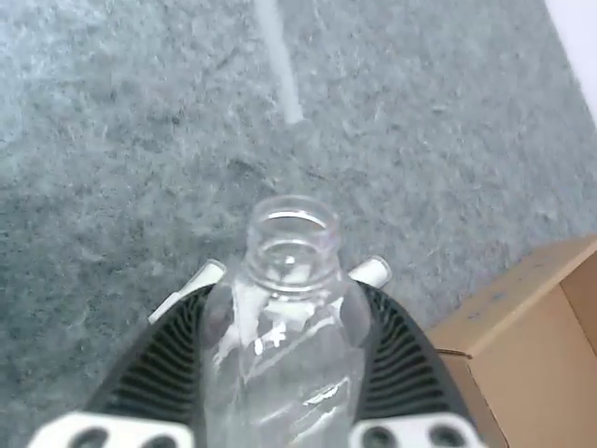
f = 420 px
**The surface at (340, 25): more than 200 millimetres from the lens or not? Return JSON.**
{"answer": true}

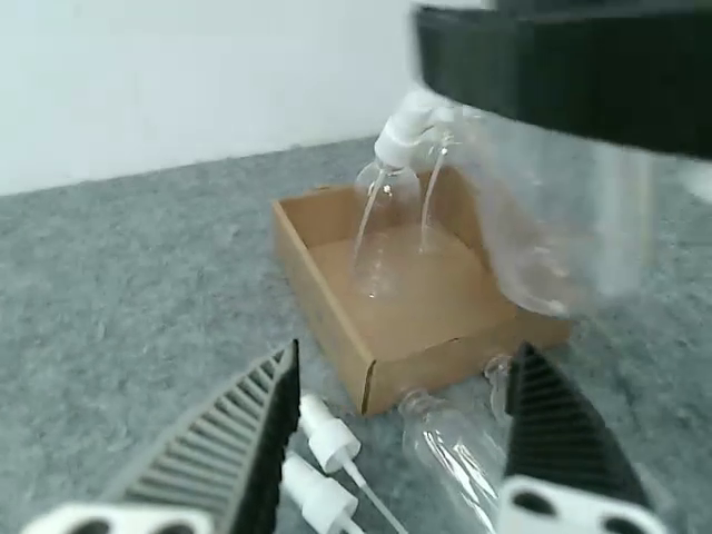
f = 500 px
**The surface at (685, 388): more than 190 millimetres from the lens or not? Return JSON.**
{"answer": true}

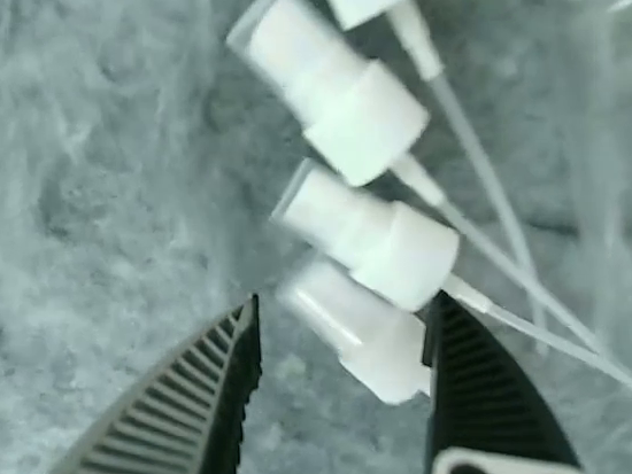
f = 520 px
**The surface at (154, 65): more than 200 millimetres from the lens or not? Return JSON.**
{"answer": false}

